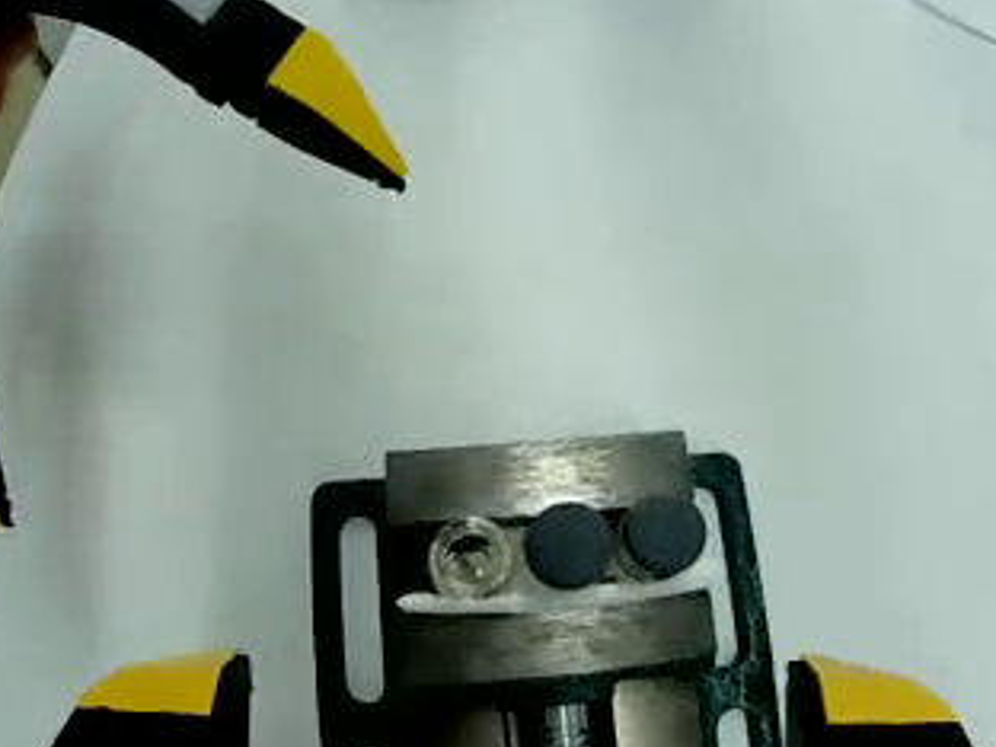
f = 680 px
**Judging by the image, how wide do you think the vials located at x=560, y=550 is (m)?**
0.018

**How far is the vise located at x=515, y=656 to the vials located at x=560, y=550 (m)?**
0.032

